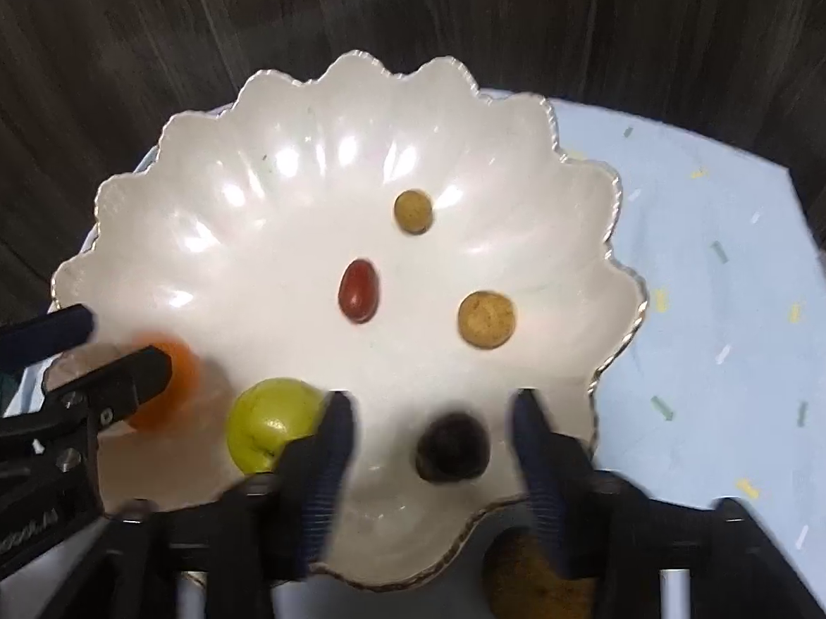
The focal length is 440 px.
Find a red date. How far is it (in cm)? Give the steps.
Position in the image: (360, 280)
Edges: (358, 259), (358, 323)
Size in the image = 323 - 259 = 64 px
True size ≈ 3.2 cm
Distance from the camera = focal length × true size / size in the image = 440 × 3.2 / 64 = 22.0 cm
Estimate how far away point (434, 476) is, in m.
0.163
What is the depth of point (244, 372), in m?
0.206
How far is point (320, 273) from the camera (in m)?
0.236
